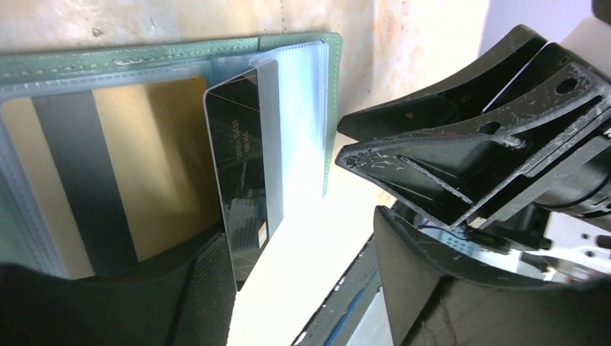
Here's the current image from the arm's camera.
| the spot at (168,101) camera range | 107 millimetres. |
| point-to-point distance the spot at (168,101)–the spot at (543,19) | 620 millimetres. |
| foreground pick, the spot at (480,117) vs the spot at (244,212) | The spot at (244,212). |
